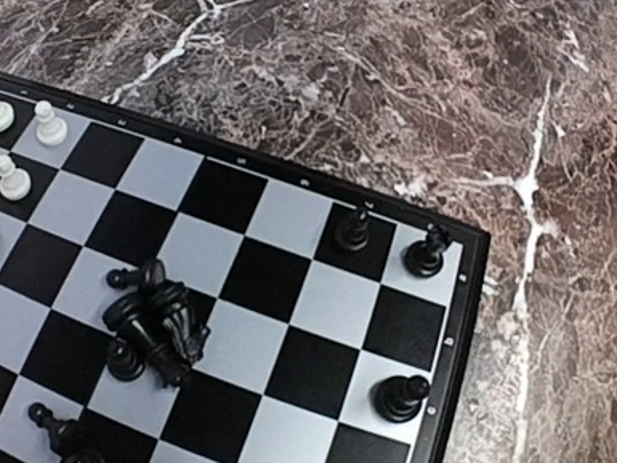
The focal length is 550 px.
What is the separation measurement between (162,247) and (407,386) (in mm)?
118

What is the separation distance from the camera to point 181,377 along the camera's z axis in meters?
0.203

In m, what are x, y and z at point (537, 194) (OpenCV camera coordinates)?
(0.129, -0.021, 0.293)

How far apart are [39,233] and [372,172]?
167 mm

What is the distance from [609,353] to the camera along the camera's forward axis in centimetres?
25.4

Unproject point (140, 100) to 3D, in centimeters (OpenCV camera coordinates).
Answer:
(-9.3, -7.3, 28.9)

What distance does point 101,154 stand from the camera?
25.1cm

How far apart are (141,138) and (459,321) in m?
0.172

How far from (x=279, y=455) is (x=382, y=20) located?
273 millimetres

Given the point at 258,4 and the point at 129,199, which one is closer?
the point at 129,199

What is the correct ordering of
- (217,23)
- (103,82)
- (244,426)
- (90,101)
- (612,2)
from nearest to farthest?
(244,426), (90,101), (103,82), (217,23), (612,2)

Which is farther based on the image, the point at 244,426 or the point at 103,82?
the point at 103,82

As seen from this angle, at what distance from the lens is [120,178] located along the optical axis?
24.6 centimetres

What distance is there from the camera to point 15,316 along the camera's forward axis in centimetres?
20.9

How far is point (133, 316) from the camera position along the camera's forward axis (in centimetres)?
20.2

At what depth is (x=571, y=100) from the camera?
33.3 cm

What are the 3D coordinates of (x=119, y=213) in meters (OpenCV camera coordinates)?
(-0.085, -0.008, 0.238)

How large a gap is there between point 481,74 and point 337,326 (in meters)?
0.200

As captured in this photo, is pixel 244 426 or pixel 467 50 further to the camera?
pixel 467 50

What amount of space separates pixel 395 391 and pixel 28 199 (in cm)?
18.5

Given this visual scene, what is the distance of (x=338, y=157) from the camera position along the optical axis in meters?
0.286

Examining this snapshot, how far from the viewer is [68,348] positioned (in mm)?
207

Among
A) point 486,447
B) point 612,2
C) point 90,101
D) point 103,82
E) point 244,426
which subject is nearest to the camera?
point 244,426
